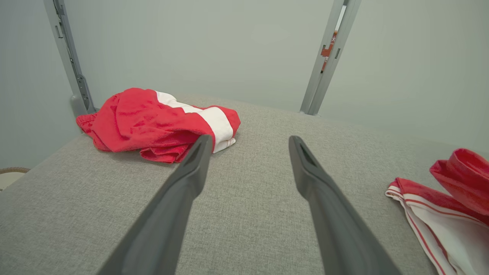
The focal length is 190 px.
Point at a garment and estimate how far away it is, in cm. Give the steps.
Pixel: (141, 120)
Edge pixels: (94, 113), (235, 142)
Apparent size = sqrt((235 - 94)^2 + (142 - 113)^2) = 144 px
Actual size ≈ 23.2 cm
Depth = focal length * actual size / apparent size = 190 * 23.2 / 144 = 30.6 cm
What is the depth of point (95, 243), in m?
0.169
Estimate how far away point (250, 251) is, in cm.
18.0
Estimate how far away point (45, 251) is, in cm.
15.6
